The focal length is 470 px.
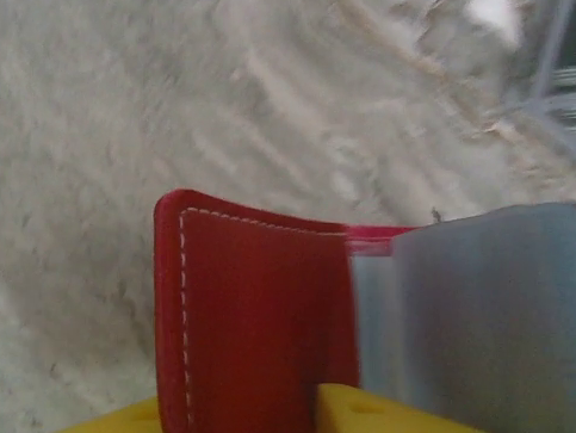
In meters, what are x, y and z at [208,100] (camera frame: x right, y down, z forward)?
(-0.019, -0.028, 0.111)

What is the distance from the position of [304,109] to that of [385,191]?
0.031 metres

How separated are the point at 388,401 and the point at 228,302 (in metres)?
0.033

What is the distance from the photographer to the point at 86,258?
0.096 m

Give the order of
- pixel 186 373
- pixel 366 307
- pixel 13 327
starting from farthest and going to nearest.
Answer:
1. pixel 366 307
2. pixel 13 327
3. pixel 186 373

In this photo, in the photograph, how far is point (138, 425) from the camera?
0.237 feet

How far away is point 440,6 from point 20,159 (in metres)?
0.122

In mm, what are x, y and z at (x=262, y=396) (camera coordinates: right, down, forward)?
(-4, 32, 81)

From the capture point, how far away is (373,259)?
4.51 inches

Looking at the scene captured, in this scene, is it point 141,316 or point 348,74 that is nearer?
point 141,316

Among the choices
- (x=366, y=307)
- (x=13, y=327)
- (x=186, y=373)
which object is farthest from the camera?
(x=366, y=307)

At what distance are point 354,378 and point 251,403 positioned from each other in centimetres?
3.4

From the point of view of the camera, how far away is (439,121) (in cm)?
13.7

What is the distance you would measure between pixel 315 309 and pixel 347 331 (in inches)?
0.50

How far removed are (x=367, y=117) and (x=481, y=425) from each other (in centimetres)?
8.0

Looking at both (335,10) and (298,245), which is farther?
(335,10)

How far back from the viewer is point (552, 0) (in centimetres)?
16.0

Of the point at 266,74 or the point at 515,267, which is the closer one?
the point at 515,267

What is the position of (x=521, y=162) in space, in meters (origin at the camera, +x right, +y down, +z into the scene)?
(0.071, -0.016, 0.147)

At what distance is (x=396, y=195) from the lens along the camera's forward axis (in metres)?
0.128

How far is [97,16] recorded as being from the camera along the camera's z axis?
0.104m

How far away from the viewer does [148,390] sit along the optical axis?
0.097m

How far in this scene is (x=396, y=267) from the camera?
0.110 m
